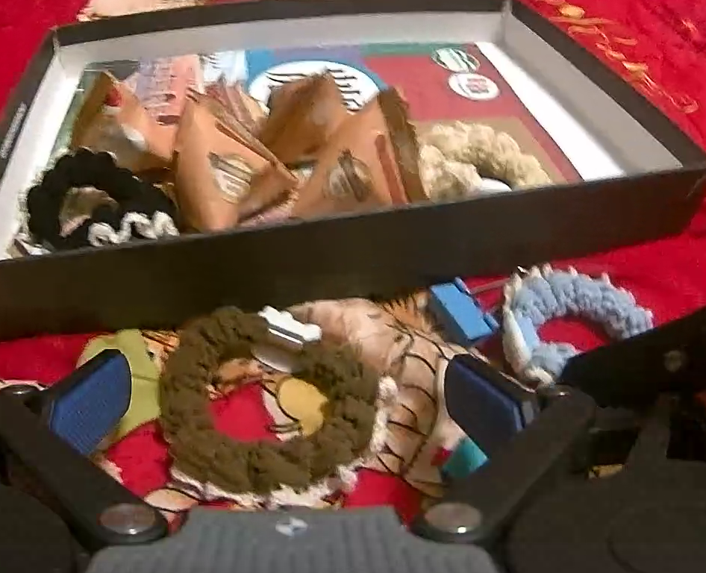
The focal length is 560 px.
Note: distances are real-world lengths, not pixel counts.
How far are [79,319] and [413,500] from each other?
126 mm

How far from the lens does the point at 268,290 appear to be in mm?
190

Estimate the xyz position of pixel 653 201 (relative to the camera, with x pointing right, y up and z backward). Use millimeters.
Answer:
(132, 33, -215)

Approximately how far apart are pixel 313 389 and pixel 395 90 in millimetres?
113

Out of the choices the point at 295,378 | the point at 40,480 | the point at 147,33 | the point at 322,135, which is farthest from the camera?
the point at 147,33

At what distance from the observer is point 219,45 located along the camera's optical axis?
0.321 m

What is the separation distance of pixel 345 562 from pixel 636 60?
1.456 feet

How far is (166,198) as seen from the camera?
8.04 inches

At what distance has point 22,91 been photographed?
236mm

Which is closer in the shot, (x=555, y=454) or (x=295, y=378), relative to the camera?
(x=555, y=454)

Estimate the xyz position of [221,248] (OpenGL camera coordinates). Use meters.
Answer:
(-0.041, 0.012, -0.171)

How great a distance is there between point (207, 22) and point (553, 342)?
0.899 feet

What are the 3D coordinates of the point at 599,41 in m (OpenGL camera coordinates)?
(0.207, 0.192, -0.391)

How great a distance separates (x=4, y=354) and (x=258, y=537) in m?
0.160

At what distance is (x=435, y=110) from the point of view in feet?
0.957

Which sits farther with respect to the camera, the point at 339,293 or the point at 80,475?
the point at 339,293

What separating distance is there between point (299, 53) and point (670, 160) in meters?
0.229

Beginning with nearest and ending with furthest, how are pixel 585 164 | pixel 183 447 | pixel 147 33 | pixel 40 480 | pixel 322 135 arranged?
pixel 40 480
pixel 183 447
pixel 322 135
pixel 585 164
pixel 147 33

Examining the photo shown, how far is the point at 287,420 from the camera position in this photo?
17.6 cm

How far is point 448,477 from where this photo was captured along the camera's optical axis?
159mm

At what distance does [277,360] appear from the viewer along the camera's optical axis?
18.6 centimetres

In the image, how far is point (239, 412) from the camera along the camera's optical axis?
176mm

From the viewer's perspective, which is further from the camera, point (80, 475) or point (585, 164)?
point (585, 164)
